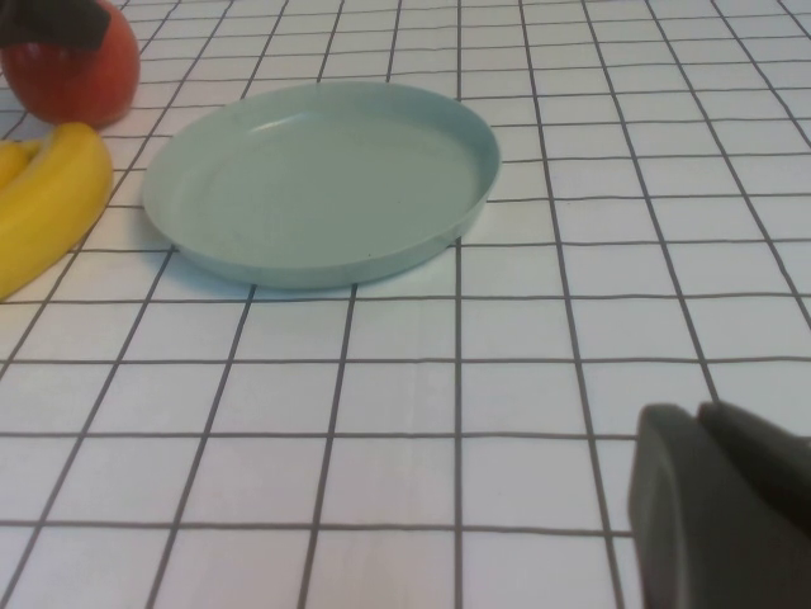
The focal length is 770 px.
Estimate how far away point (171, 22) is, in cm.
62.1
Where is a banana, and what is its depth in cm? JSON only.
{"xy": [51, 202], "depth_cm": 36.7}
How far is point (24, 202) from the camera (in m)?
0.36
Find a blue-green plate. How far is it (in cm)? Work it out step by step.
Pixel: (317, 179)
Endpoints: (142, 193), (497, 178)
Apparent size = √((497 - 142)² + (193 - 178)²) = 355 px
True size ≈ 18.2 cm
Depth = focal length · true size / apparent size = 770 · 18.2 / 355 = 39.5 cm
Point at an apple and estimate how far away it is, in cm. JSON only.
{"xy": [76, 69], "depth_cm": 42.4}
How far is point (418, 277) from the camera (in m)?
0.36
